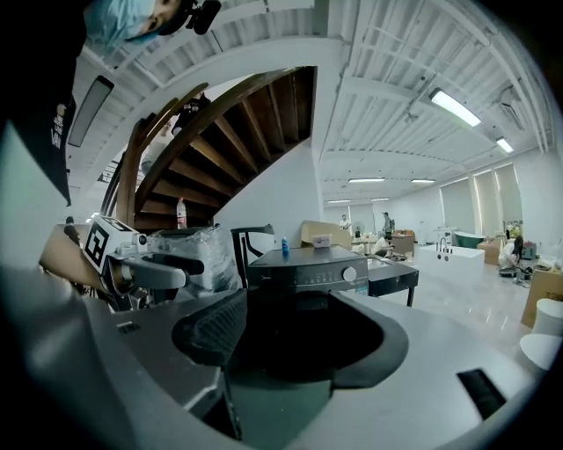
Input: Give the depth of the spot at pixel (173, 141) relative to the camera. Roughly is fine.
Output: Seen from the camera, the spot at pixel (173, 141) lies at a depth of 82 cm.
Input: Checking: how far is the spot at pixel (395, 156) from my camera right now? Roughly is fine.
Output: Relative to the camera, the spot at pixel (395, 156) sits at a depth of 253 cm.
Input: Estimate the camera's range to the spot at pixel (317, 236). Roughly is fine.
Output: The spot at pixel (317, 236) has a depth from the camera of 101 cm.
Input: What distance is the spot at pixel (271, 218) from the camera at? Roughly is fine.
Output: The picture puts the spot at pixel (271, 218) at a depth of 205 cm.
